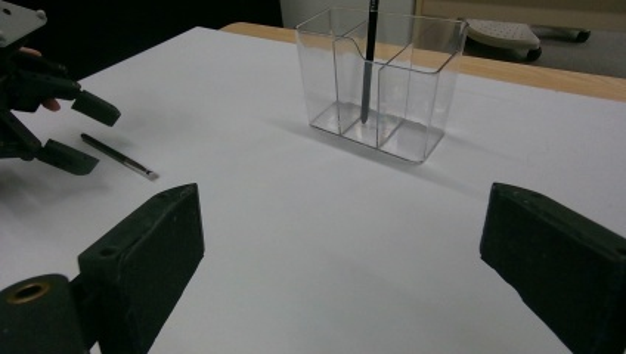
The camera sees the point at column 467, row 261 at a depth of 21 cm.
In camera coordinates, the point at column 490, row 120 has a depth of 31 cm.
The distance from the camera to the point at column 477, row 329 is 18 cm.
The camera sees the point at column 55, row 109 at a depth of 32 cm.
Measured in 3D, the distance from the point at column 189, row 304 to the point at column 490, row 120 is 31 cm.
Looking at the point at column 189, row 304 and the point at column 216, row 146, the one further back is the point at column 216, row 146.
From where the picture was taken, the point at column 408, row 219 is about 24 cm away.
